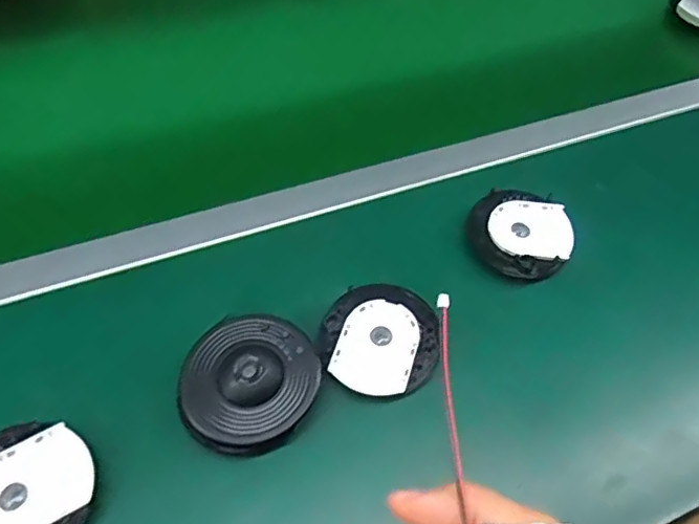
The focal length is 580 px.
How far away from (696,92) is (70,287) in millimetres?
678

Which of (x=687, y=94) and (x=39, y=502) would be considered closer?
(x=39, y=502)

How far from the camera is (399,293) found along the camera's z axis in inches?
18.96

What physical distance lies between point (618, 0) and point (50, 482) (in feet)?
2.830

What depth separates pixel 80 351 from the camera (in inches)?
19.28

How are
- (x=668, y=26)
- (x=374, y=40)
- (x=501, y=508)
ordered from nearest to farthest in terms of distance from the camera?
(x=501, y=508) → (x=668, y=26) → (x=374, y=40)

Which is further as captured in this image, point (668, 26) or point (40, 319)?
point (668, 26)

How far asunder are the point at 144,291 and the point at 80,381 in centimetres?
8.4

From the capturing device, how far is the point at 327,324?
469 mm

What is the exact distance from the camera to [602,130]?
0.630 m

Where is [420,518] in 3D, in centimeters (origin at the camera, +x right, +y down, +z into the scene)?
(2.8, 9.5, 21.7)

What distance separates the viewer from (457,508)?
0.215 m

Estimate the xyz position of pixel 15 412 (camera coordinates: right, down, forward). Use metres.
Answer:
(-0.241, 0.110, 0.460)

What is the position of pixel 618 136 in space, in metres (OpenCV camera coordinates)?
(0.309, -0.143, 0.634)

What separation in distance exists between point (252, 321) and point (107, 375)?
13.2 cm

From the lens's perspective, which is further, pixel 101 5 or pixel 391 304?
pixel 101 5

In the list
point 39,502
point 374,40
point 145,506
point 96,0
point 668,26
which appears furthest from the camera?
point 374,40

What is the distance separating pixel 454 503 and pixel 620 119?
0.552 meters

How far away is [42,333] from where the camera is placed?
488 millimetres

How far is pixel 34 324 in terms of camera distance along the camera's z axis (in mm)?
490

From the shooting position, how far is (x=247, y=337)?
44.4cm

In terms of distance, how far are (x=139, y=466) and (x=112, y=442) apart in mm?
28

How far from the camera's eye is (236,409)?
0.420m
